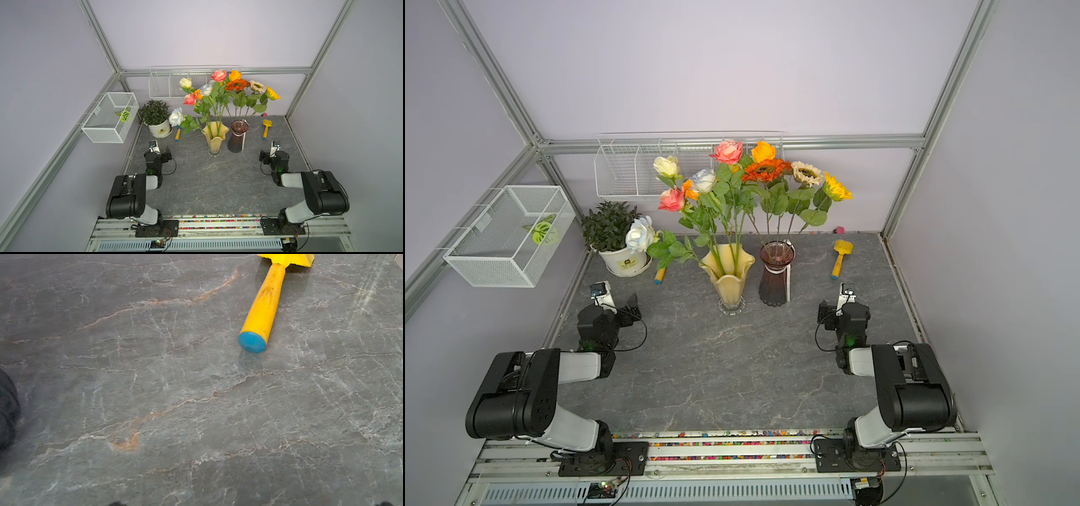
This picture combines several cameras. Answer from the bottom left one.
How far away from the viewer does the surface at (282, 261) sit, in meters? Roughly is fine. 0.28
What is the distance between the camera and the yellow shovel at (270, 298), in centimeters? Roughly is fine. 23
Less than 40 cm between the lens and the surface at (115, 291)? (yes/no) Yes.
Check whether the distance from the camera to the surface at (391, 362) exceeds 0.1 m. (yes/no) Yes.
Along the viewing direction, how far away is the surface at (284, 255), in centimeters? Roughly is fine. 28
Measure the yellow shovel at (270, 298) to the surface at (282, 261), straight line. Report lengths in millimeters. 78
